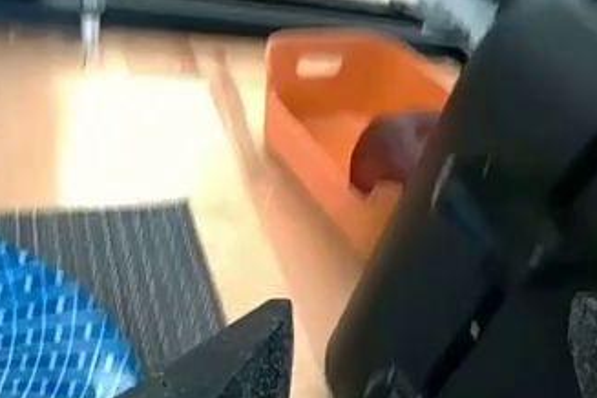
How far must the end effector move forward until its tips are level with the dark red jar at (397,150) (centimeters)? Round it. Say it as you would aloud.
Eighteen centimetres

